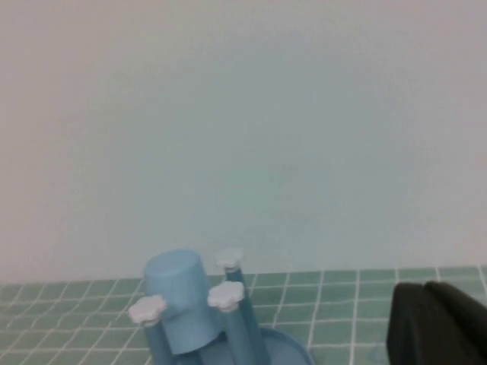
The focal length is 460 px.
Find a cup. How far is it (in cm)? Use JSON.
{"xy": [181, 300], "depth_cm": 37.3}
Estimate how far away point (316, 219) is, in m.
0.551
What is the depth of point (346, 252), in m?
0.562
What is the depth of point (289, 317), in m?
0.513
